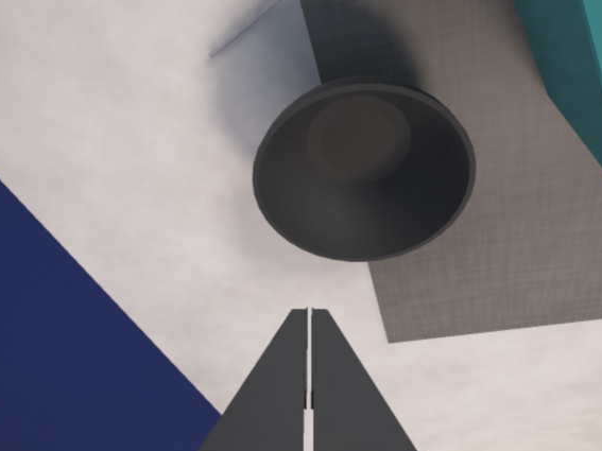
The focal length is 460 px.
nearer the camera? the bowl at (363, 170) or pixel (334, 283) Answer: the bowl at (363, 170)
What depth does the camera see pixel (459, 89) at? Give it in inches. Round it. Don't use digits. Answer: ten inches
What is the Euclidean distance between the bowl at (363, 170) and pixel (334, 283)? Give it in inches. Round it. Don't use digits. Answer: four inches
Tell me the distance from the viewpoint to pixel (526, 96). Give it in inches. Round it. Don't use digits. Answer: ten inches
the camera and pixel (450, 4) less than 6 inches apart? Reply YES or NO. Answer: NO
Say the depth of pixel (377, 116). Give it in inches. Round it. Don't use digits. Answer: ten inches
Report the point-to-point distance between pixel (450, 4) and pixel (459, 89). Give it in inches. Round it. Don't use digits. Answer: two inches
